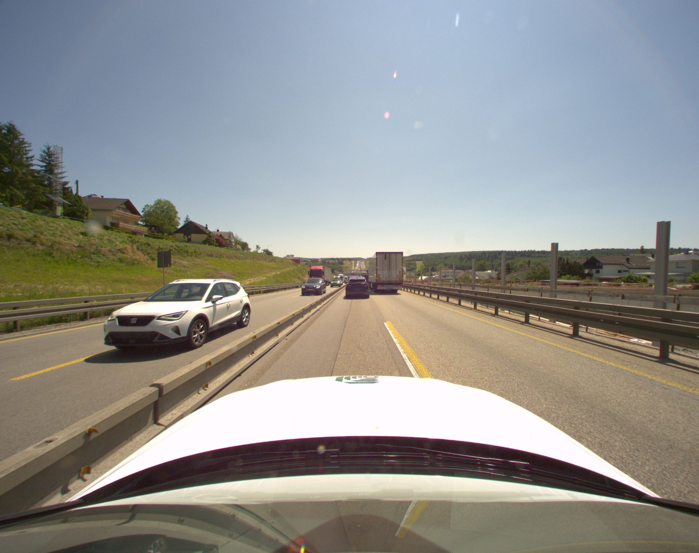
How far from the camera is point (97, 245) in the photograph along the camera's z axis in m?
34.1

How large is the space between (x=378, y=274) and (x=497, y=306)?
14562mm

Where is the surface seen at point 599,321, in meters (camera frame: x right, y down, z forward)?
(5.69, 1.01, 5.90)

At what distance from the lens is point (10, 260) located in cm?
2374

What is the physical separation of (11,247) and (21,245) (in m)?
2.41

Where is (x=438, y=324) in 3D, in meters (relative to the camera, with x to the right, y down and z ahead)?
(2.88, 1.52, 8.39)

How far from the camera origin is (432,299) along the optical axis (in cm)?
1788

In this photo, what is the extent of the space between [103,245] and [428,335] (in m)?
44.6

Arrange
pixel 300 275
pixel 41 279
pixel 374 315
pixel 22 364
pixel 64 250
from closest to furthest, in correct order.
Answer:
pixel 22 364, pixel 374 315, pixel 41 279, pixel 64 250, pixel 300 275

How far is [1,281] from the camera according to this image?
17862 mm

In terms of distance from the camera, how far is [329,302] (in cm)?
1697

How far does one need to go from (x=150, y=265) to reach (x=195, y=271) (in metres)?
6.90

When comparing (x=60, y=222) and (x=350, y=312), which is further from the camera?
(x=60, y=222)

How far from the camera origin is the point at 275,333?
6.37 meters

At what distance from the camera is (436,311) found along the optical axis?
11776 mm

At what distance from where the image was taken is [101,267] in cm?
2987

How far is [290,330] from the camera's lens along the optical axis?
746 centimetres

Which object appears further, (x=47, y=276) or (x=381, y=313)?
(x=47, y=276)

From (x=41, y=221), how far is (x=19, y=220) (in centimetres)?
224

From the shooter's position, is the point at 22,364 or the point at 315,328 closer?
the point at 22,364

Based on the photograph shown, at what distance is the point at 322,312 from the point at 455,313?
18.7 ft

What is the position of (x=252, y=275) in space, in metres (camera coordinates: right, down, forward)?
(-19.80, -0.13, 54.44)

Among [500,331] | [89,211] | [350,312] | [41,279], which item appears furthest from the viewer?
[89,211]
